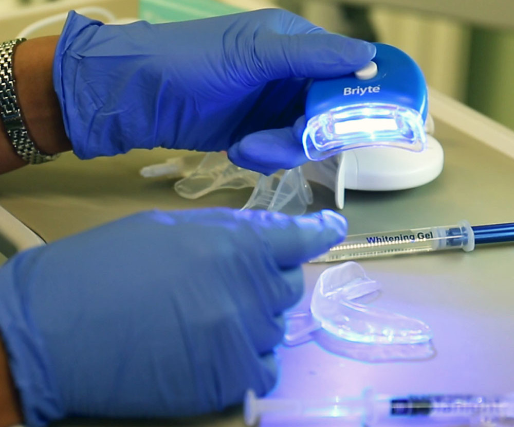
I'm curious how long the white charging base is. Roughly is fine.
Roughly 3 inches at its longest.

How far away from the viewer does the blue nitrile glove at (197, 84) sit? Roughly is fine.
It's 21 inches away.

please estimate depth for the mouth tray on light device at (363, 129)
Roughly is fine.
Depth: 20 inches.

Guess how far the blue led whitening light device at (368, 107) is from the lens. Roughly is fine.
Looks like 20 inches.

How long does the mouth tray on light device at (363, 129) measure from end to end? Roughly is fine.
It measures roughly 2 inches.

